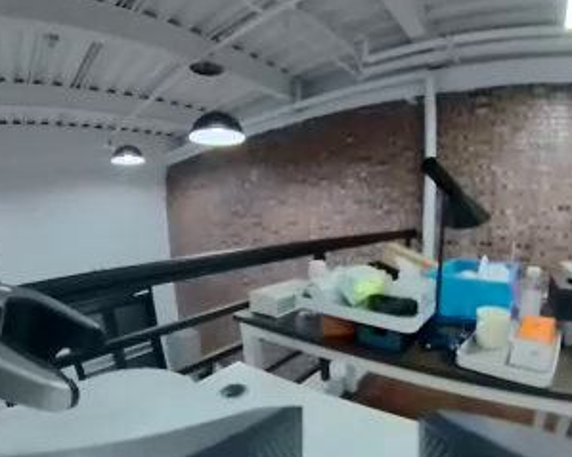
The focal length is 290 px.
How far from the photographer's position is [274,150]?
408.7 centimetres

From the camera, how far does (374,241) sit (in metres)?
2.036

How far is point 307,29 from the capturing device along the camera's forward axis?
2.387 metres

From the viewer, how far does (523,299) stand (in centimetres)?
68.5

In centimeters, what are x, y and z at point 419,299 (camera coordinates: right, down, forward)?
(34.8, 18.3, 68.0)

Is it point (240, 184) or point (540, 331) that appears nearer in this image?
point (540, 331)

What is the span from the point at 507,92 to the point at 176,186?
5.884 metres

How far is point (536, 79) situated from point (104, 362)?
7.461 m

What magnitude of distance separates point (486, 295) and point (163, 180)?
6.565 metres

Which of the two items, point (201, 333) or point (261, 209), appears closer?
point (261, 209)

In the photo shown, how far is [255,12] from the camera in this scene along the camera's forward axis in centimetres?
238.6

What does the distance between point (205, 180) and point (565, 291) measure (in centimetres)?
539.3

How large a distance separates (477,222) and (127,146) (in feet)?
16.664

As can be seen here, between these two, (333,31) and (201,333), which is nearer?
(333,31)

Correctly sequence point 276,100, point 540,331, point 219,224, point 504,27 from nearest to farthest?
point 540,331
point 504,27
point 276,100
point 219,224

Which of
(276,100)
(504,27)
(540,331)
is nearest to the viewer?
(540,331)

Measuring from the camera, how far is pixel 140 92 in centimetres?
396.2

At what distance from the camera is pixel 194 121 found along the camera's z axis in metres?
4.857

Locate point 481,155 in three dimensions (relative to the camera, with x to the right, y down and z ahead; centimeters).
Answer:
(173.9, -73.0, 223.8)

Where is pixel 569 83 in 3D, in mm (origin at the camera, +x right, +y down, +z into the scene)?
(2316, -1399, 1637)

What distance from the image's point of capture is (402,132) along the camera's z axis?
2.800m

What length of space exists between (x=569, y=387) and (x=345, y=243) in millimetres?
1448

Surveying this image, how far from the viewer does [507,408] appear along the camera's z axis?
3.656ft
